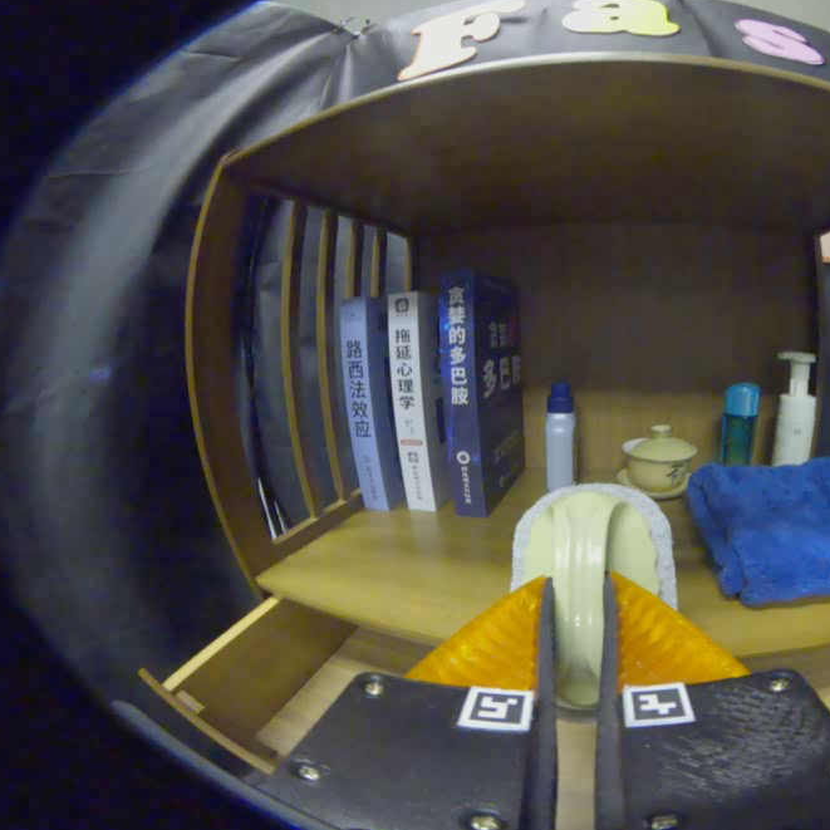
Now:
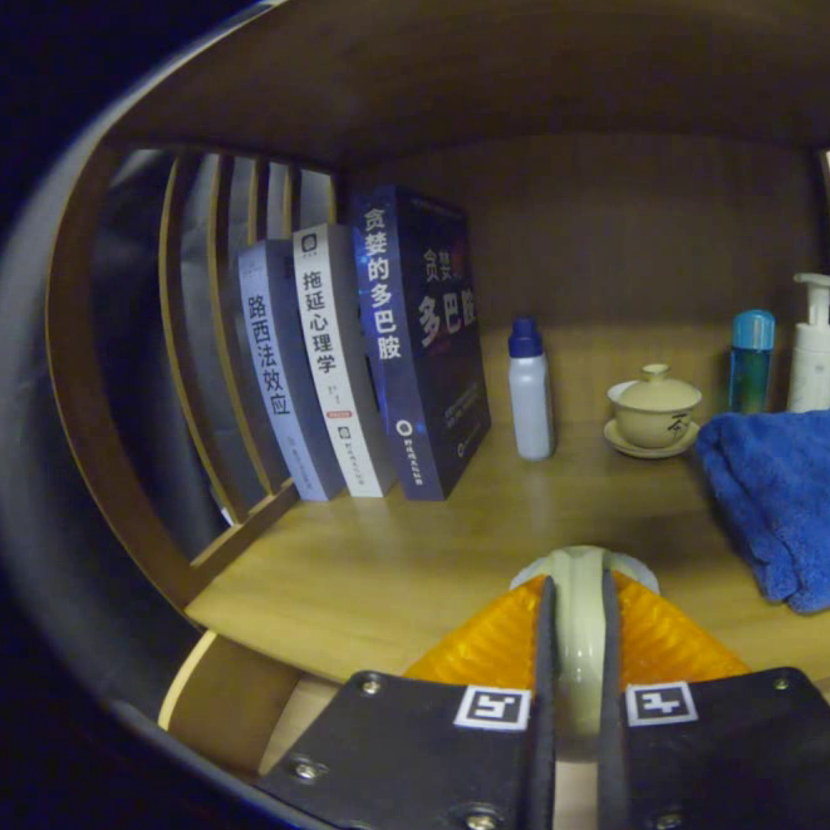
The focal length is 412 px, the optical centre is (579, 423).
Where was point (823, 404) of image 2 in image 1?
[799, 460]
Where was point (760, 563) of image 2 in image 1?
[718, 566]
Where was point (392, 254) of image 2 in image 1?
[468, 324]
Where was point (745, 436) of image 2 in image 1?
[722, 480]
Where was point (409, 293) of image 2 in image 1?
[478, 356]
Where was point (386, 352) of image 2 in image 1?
[457, 399]
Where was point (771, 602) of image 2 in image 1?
[727, 596]
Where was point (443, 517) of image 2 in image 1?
[484, 529]
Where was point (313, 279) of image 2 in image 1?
[403, 335]
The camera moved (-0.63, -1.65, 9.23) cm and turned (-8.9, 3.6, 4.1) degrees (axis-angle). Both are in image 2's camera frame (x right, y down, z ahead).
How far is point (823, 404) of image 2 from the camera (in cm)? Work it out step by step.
Same point in image 1: (799, 460)
Lens distortion: too large to triangulate
Estimated depth ≈ 33.8 cm
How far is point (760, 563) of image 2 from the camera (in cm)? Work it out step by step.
Same point in image 1: (718, 566)
Lens distortion: too large to triangulate
Estimated depth ≈ 19.1 cm
